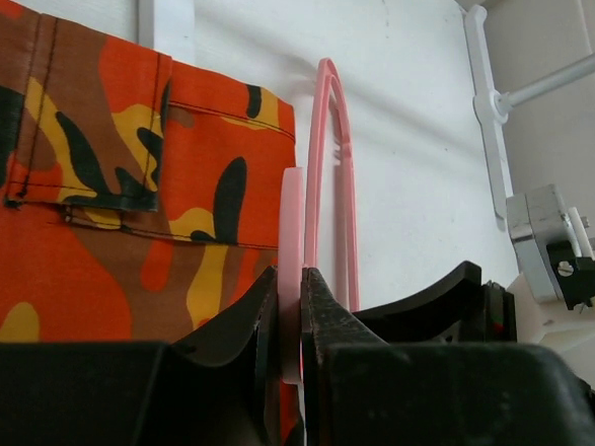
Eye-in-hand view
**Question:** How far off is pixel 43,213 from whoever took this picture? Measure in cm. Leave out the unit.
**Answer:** 18.2

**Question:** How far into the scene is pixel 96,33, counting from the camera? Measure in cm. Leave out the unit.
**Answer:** 20.4

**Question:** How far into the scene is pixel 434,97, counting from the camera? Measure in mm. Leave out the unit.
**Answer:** 521

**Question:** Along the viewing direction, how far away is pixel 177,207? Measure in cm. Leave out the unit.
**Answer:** 21.7

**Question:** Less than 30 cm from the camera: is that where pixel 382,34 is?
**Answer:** No.

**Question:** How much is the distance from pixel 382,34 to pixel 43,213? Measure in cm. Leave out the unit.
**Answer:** 41.9

